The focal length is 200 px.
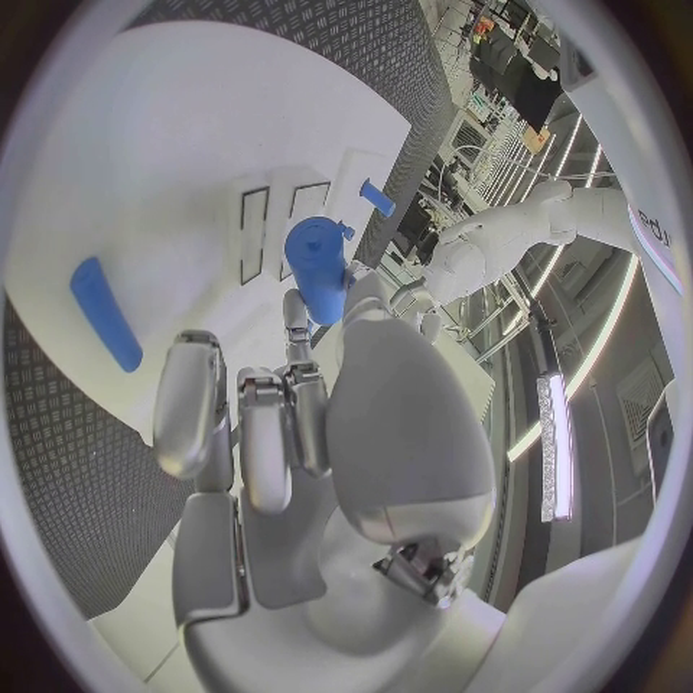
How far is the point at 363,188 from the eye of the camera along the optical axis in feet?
0.662

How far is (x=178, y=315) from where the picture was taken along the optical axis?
9.7cm

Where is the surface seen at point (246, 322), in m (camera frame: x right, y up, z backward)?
(-0.092, 0.018, -0.178)

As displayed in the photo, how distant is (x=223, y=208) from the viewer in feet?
0.283

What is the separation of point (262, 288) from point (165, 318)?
0.301 ft

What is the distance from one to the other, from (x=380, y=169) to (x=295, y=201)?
176 millimetres

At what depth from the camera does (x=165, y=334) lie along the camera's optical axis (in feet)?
0.305

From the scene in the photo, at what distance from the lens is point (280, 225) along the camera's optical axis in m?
0.120

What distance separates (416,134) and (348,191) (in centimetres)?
20.8

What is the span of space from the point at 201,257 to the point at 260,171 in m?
0.053

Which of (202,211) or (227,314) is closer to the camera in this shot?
(202,211)

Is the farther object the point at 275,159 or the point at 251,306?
the point at 251,306

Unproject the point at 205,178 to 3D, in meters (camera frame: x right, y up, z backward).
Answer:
(-0.064, 0.064, -0.067)

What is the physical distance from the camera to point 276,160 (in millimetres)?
95

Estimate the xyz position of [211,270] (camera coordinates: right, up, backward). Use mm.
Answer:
(-81, 38, -105)

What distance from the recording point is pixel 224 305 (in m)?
0.134

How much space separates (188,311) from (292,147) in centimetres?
10.7

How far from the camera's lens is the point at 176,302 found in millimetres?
91

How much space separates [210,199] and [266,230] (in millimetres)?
41

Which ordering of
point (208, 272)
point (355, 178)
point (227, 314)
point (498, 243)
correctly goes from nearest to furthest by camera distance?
point (208, 272)
point (227, 314)
point (355, 178)
point (498, 243)

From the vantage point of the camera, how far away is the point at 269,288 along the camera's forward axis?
0.588ft

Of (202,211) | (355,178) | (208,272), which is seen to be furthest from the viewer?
(355,178)
